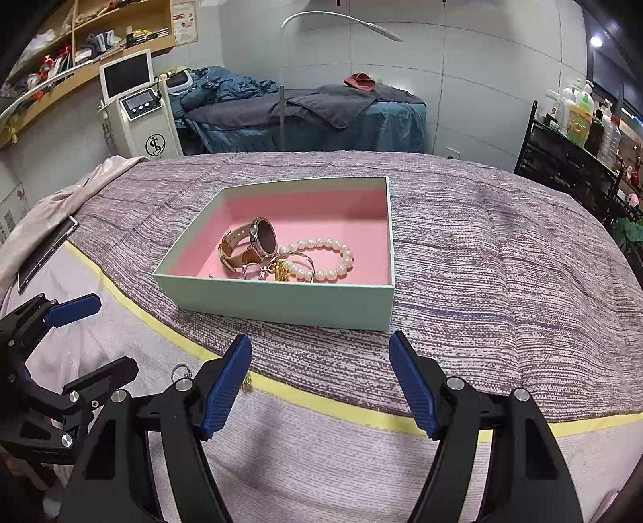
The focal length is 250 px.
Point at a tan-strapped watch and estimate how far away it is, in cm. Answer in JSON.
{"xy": [262, 248], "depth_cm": 22.1}
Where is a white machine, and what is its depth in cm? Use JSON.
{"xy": [139, 126], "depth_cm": 89.8}
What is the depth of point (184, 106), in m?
1.328
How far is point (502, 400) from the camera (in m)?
0.063
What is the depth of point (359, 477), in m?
0.100
